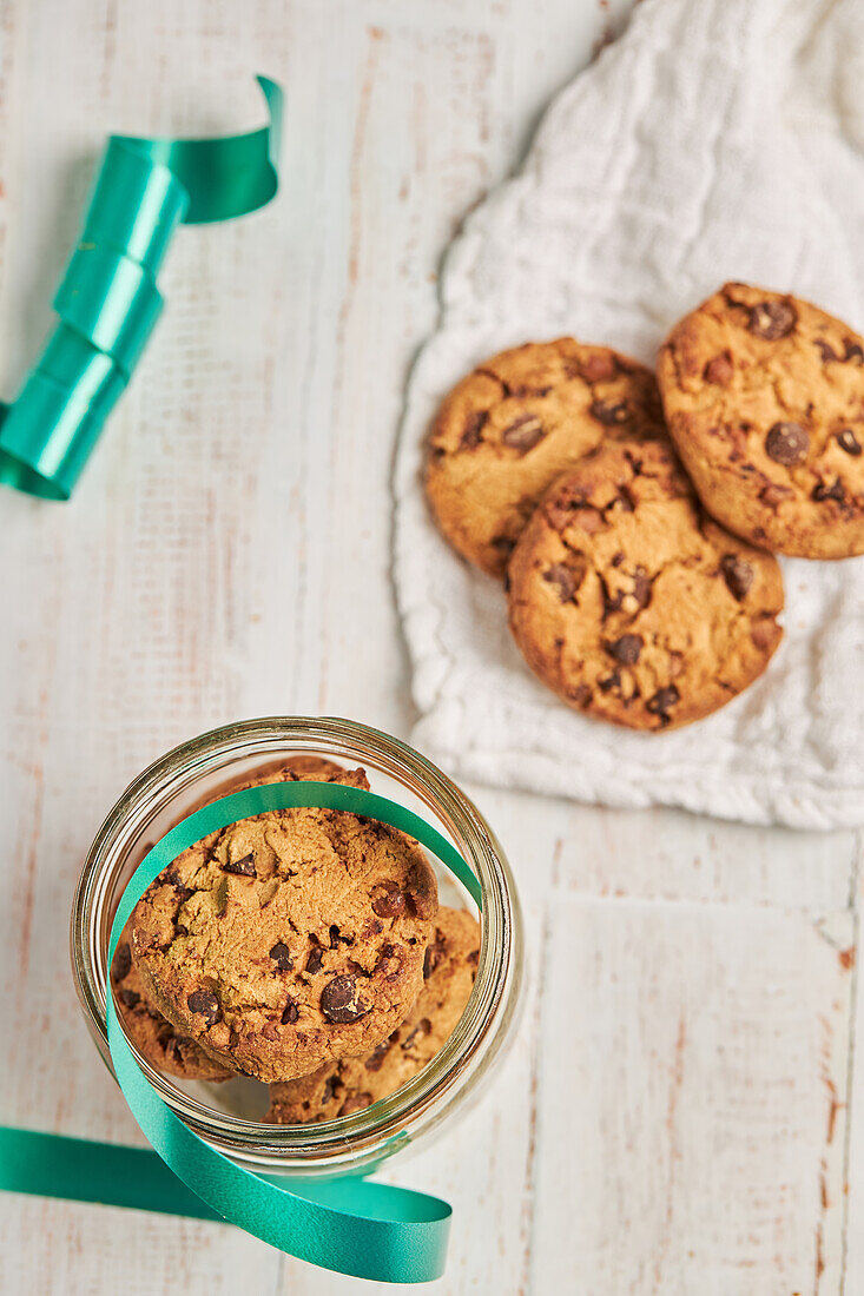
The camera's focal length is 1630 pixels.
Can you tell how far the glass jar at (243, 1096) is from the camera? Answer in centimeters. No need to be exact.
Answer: About 37 centimeters.
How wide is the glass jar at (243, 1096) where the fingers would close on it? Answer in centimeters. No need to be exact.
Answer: Best guess: 10 centimeters.
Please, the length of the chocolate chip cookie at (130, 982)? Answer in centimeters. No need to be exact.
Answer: I'd say 7 centimeters.
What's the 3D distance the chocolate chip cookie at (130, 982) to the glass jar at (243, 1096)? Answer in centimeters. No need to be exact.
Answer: About 4 centimeters.
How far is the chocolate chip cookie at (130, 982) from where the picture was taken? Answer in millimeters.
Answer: I'd say 363 millimeters.
